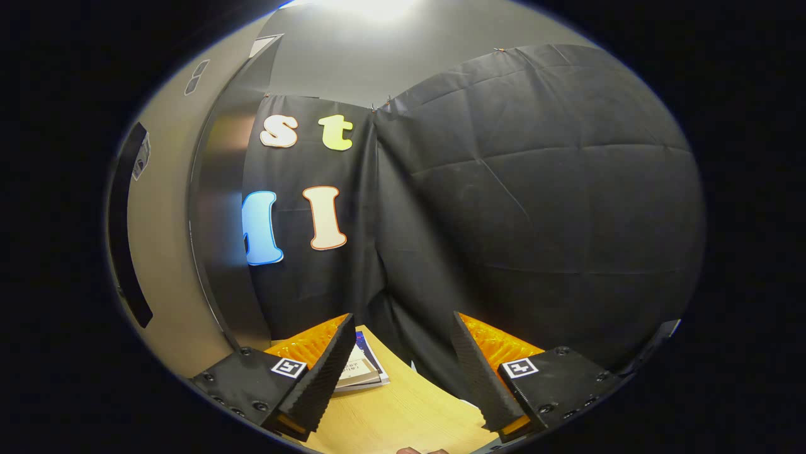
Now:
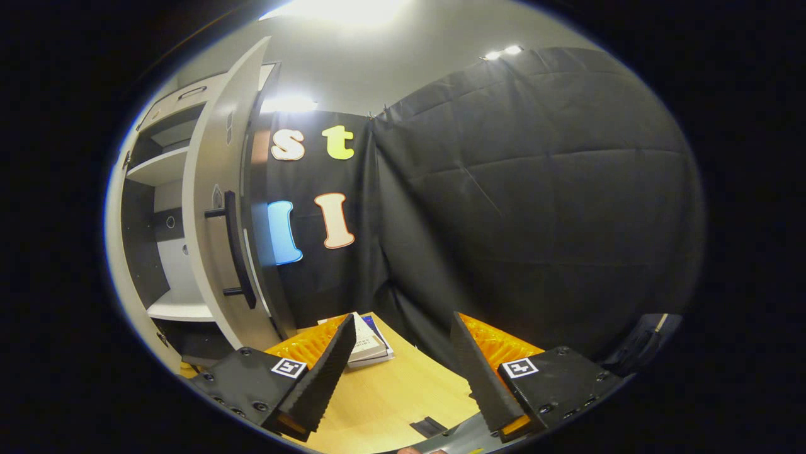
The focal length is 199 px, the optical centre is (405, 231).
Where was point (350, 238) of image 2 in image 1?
[342, 239]
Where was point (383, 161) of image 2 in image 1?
[384, 154]
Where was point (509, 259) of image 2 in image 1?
[532, 268]
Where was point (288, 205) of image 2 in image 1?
[271, 197]
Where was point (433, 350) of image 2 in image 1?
[434, 372]
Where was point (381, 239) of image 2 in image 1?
[377, 242]
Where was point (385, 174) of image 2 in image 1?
[386, 168]
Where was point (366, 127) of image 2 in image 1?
[368, 119]
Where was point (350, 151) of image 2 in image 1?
[348, 142]
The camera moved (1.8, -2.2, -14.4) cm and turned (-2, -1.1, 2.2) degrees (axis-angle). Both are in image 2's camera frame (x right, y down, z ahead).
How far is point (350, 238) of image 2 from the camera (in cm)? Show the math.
Match in image 1: (342, 239)
Lens distortion: small
Corrected for the turn = (342, 239) rotated by (2, 1.1, -2.2) degrees = (346, 234)
Disparity in x = 346 - 350 = -4 px, too small to triangulate
Estimated depth: about 104.3 cm
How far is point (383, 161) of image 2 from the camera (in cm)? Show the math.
Match in image 1: (384, 154)
Lens distortion: too large to triangulate
Estimated depth: about 111.1 cm
